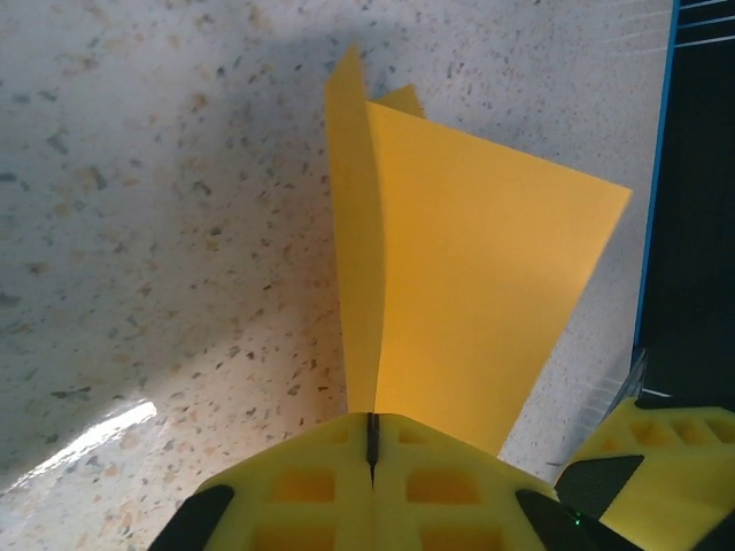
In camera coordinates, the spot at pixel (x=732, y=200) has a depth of 47.7 centimetres.
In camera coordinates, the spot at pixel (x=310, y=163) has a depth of 12.7 centimetres.
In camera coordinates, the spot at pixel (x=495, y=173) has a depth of 10.6 centimetres.
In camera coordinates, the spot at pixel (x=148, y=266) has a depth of 9.7 centimetres.
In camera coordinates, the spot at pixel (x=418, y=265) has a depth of 11.6 centimetres.
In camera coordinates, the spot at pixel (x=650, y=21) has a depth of 37.2 centimetres.
